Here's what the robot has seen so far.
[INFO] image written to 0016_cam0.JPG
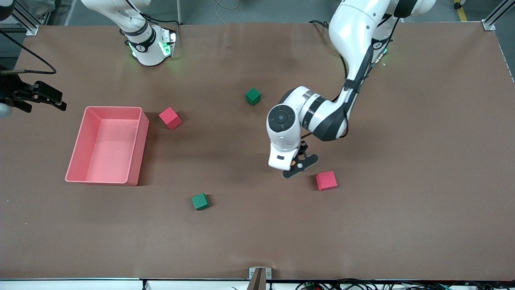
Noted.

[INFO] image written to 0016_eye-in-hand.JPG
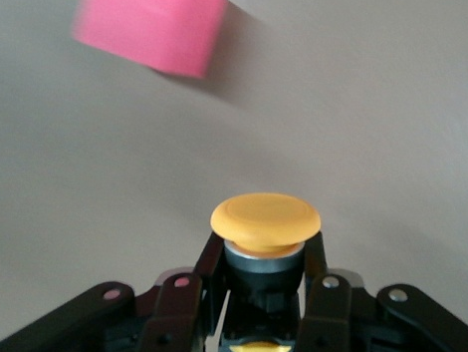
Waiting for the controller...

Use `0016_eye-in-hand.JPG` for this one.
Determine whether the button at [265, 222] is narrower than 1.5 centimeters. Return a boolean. False
